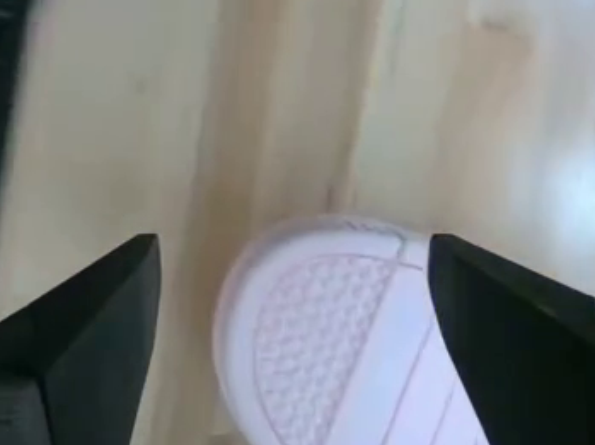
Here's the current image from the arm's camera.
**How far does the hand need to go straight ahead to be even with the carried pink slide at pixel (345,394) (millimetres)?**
approx. 44 millimetres

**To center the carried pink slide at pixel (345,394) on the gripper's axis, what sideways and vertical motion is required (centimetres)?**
right by 1.7 centimetres, down by 7.6 centimetres

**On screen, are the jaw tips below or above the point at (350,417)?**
above

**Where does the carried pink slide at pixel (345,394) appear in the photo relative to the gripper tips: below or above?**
below

